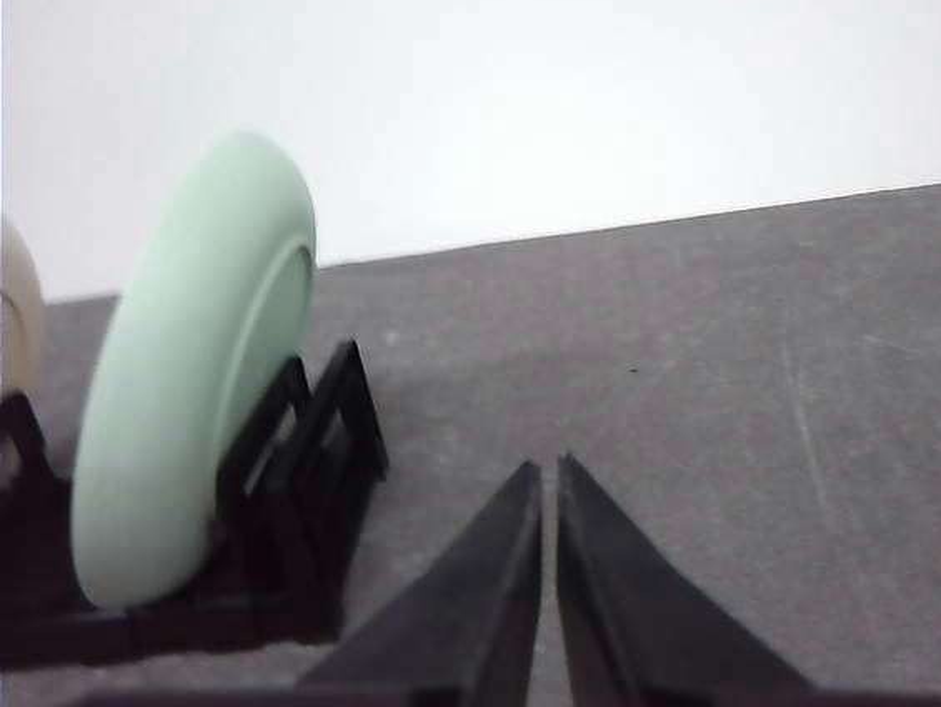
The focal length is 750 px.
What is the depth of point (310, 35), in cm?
67.0
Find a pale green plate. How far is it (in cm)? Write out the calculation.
Location: (209, 319)
Edges: (87, 596), (286, 155)
Apparent size = sqrt((286 - 87)**2 + (596 - 155)**2) = 484 px
True size ~ 17.6 cm
Distance from the camera = focal length * true size / apparent size = 750 * 17.6 / 484 = 27.3 cm
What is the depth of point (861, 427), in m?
0.393
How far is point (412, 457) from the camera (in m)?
0.423
